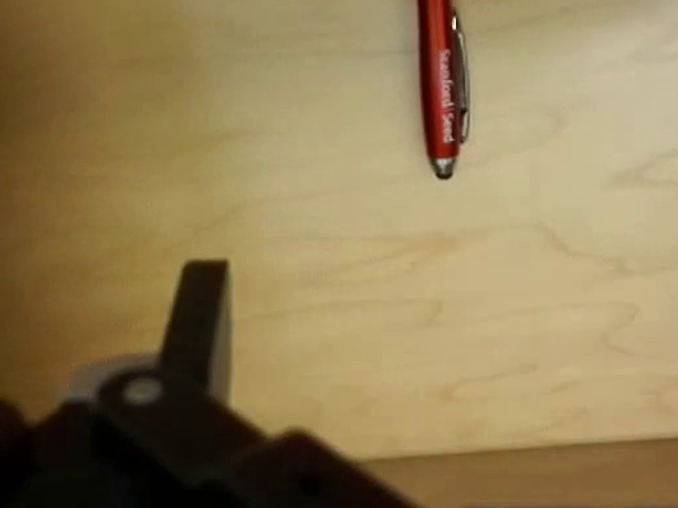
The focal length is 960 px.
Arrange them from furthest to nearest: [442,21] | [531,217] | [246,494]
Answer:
1. [531,217]
2. [442,21]
3. [246,494]

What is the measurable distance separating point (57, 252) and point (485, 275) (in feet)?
0.535

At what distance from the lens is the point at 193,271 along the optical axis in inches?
5.93

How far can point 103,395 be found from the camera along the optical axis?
0.114 m

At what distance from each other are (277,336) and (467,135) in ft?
0.358

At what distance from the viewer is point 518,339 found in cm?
35.6

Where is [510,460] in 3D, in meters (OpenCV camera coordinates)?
(0.065, 0.078, 0.374)

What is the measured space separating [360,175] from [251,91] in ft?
0.158

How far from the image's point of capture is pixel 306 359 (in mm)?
375

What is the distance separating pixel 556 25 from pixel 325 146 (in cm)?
8.8

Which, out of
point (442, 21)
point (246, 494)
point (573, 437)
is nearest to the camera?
point (246, 494)

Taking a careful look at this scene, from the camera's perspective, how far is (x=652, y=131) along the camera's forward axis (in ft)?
1.036

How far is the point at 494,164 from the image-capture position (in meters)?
0.329

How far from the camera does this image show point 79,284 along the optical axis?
1.229ft

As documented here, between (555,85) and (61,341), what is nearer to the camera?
(555,85)

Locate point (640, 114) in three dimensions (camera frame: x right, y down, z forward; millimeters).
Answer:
(98, -45, 314)

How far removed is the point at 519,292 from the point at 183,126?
13.4 cm

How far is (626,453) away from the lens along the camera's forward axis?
1.194 ft

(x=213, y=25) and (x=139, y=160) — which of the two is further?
(x=139, y=160)

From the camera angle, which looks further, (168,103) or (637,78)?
(168,103)

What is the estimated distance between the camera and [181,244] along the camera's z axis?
0.361 m

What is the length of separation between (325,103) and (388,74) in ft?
0.079

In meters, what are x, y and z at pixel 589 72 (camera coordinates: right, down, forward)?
(0.081, -0.059, 0.311)
